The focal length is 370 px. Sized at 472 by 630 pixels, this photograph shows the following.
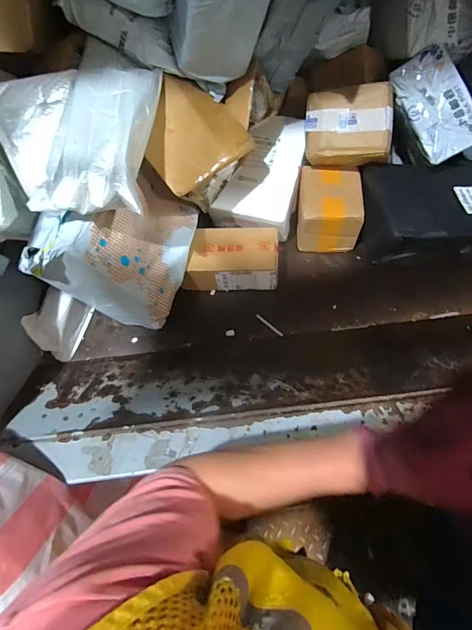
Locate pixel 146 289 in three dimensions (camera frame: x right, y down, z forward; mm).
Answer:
(-152, -47, 630)

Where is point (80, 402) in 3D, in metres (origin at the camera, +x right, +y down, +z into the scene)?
(-0.260, 0.143, 0.639)

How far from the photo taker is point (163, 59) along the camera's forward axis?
1.965ft

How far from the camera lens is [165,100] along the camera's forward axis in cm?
60.9

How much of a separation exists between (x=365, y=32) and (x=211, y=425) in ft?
2.616

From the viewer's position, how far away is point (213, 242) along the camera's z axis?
758 millimetres

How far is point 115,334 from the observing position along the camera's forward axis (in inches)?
30.37

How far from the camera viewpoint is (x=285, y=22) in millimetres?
538

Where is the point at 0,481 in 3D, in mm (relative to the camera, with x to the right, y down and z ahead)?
(-293, 204, 488)

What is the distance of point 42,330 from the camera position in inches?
28.55

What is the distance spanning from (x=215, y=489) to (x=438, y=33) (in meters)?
0.857

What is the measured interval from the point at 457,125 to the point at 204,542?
2.647ft

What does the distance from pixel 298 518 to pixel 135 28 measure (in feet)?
4.505

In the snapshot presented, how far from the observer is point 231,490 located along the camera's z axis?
0.367 m

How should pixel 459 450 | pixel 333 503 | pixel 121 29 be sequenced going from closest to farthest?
pixel 459 450 → pixel 121 29 → pixel 333 503

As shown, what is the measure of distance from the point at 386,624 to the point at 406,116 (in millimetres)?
795

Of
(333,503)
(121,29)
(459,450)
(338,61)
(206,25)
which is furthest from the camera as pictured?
(333,503)

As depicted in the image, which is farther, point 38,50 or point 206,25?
point 38,50

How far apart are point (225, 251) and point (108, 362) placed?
314 mm

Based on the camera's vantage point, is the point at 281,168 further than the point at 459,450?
Yes

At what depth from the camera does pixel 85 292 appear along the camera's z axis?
2.041ft

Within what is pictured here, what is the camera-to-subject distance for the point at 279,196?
760 millimetres

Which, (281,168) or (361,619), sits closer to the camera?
(361,619)
